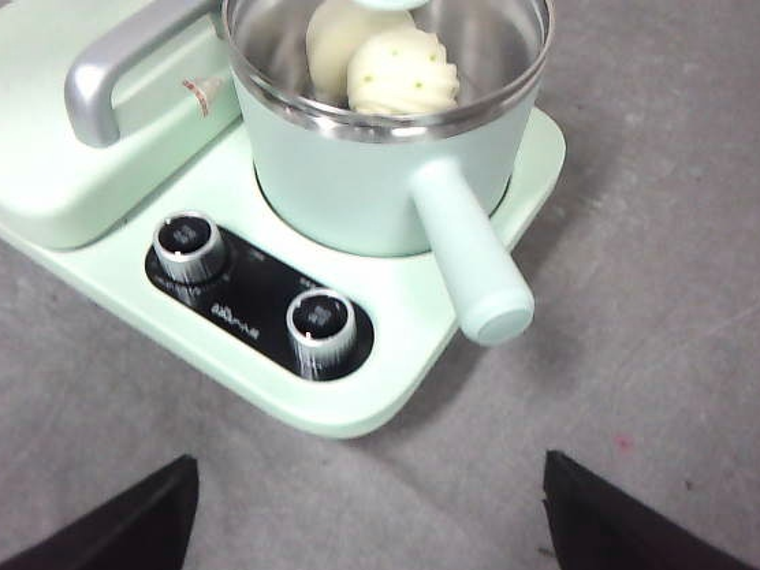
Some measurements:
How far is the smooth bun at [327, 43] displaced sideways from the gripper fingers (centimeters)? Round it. left: 2 centimeters
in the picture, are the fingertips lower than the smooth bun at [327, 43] yes
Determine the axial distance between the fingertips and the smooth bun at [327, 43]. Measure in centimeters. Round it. ~26 centimeters
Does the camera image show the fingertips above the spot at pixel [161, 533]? yes
